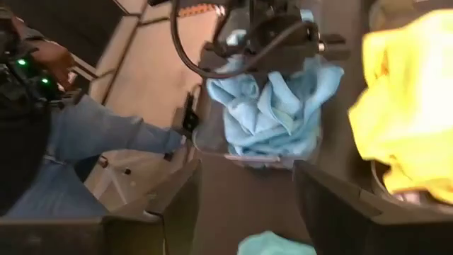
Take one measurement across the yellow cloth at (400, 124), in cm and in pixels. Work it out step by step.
Actual size ~ 19.1 cm
Edges: (400, 28), (400, 190)
Apparent size = 190 - 28 = 162 px
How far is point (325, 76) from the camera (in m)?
0.273
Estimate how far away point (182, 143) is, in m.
1.480
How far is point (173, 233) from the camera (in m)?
0.067
